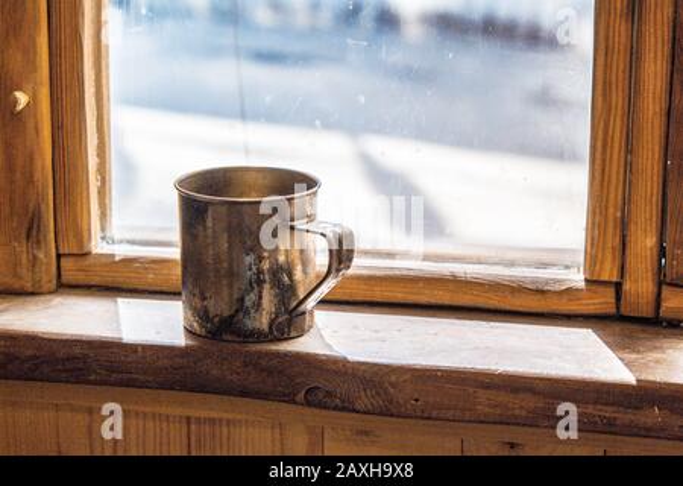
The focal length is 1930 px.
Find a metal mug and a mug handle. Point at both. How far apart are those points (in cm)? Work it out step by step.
Metal mug: at (243, 258), depth ≈ 109.0 cm
Mug handle: at (334, 265), depth ≈ 109.1 cm
Offset across the image ≈ 5.2 cm
Depth offset = 109.1 - 109.0 = 0.1 cm
Straight-line distance = sqrt(offset across the image^2 + depth offset^2) = sqrt(5.2^2 + 0.1^2) = 5.2 cm
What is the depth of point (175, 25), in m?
1.164
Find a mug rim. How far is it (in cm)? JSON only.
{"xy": [245, 199], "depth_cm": 108.1}
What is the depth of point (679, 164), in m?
1.109
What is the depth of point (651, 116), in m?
1.107
